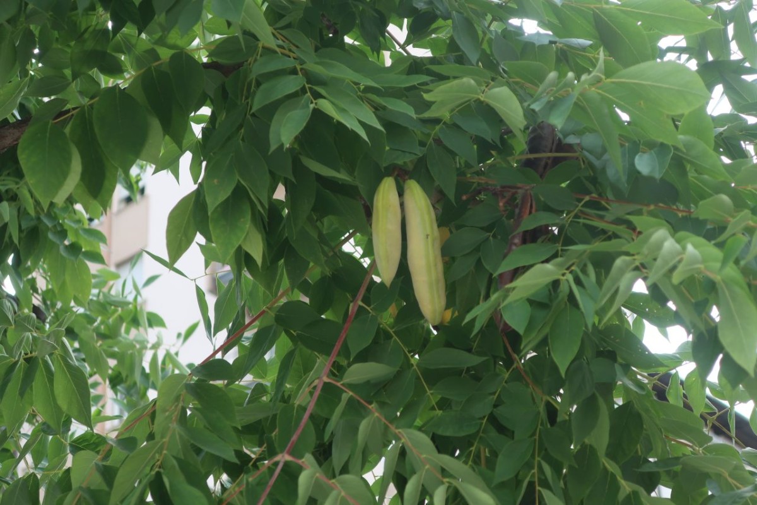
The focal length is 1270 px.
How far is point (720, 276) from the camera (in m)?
0.776
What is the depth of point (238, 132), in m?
0.974
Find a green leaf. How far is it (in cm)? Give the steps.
Pixel: (658, 87)
Edges: (598, 86), (708, 91)
Span in pixels = sqrt((708 - 598)^2 + (91 - 86)^2) = 110 px
Real span: about 7.4 cm
Depth = focal length * real span / span in pixels = 1270 * 7.4 / 110 = 85.4 cm
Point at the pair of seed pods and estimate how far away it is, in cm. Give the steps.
Pixel: (416, 243)
Edges: (387, 177), (436, 322)
Span in pixels = sqrt((436 - 387)^2 + (322 - 177)^2) = 153 px
Real span: about 11.8 cm
Depth = focal length * real span / span in pixels = 1270 * 11.8 / 153 = 97.9 cm
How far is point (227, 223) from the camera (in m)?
0.951
